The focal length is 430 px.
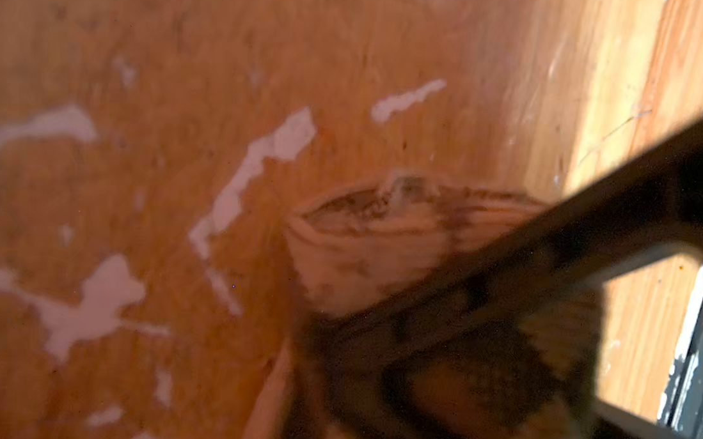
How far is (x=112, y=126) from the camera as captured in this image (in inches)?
3.07

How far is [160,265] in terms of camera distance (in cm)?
8.4

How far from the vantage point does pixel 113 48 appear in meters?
0.076

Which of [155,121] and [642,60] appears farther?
[642,60]

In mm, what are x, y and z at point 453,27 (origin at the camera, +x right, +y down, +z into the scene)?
(23, -40, 94)

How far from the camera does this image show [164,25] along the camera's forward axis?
0.077 metres

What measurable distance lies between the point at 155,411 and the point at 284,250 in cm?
3.6

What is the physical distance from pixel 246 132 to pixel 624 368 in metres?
0.149

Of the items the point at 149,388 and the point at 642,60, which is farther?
the point at 642,60

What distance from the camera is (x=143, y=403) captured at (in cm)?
8.8

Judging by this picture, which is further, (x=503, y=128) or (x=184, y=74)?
(x=503, y=128)

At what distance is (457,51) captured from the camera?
95 millimetres

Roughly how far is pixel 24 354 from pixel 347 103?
66mm

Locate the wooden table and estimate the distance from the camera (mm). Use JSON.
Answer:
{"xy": [89, 23], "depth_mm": 75}

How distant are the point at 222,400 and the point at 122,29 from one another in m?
0.064

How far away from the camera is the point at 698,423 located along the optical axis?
0.595ft

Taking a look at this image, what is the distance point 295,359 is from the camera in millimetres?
93

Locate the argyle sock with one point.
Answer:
(409, 248)

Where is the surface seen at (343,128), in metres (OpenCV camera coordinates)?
(-0.001, -0.017, 0.090)
